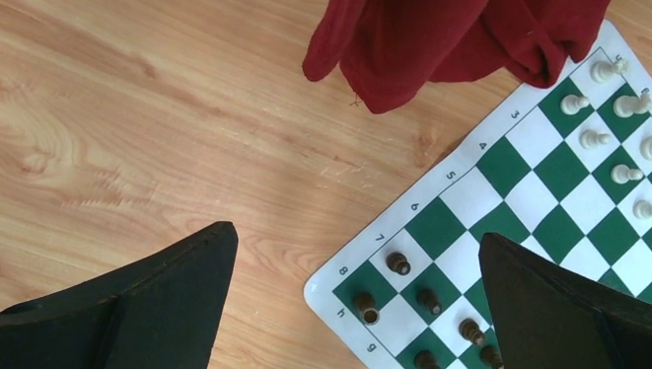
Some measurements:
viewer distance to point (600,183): 0.336 meters
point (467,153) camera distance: 0.328 meters
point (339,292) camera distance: 0.328 meters
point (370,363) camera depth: 0.332 meters
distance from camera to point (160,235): 0.319 meters
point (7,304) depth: 0.314 meters
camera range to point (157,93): 0.314 meters
